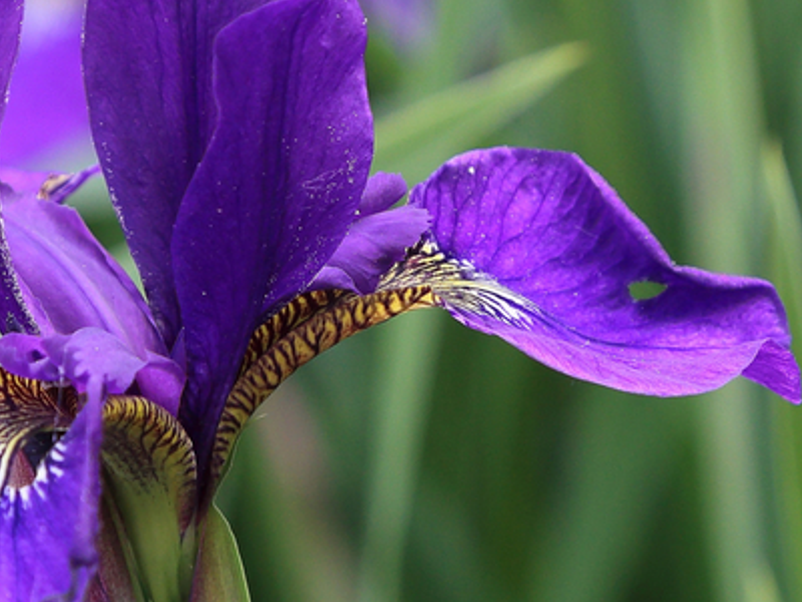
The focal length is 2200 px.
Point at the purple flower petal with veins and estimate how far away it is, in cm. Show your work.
Position in the image: (590, 281)
Edges: (414, 197), (798, 382)
Apparent span = sqrt((798 - 414)^2 + (382 - 197)^2) = 426 px
Actual span ≈ 3.6 cm
Depth = focal length * actual span / apparent span = 2200 * 3.6 / 426 = 18.6 cm
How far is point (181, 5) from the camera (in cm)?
18.3
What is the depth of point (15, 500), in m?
0.166
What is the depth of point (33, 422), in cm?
17.8
